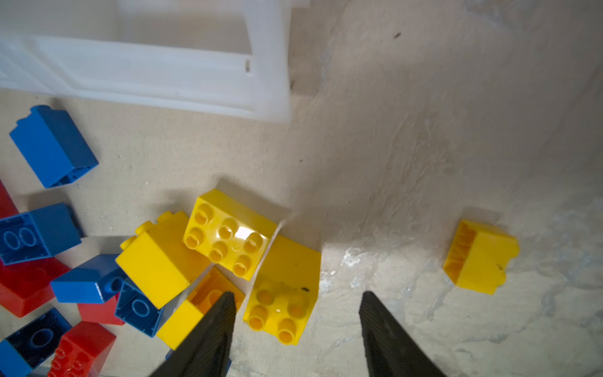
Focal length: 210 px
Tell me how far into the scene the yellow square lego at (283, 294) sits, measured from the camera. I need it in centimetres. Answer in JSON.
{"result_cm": 10.3}

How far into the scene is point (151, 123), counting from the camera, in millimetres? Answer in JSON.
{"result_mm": 136}

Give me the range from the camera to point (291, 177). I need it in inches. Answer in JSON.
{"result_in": 5.1}

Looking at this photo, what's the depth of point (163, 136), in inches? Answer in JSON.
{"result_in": 5.4}

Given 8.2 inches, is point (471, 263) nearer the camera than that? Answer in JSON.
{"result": true}

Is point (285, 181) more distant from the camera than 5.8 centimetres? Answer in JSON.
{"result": true}

